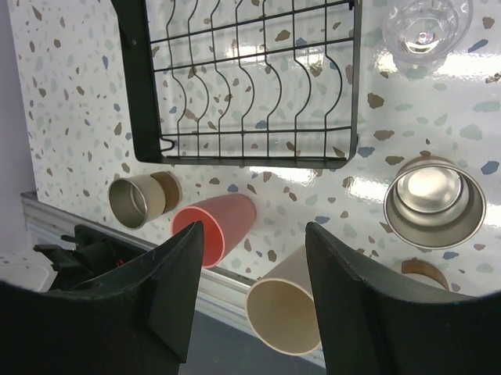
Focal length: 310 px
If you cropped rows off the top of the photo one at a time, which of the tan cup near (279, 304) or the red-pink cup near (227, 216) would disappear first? The red-pink cup
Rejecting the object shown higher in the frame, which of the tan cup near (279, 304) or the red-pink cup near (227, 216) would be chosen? The tan cup
